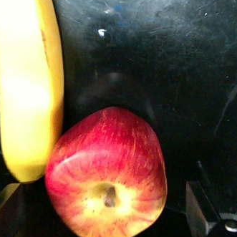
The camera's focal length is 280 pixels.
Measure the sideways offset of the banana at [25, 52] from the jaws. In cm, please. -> Left: 4.1 cm.
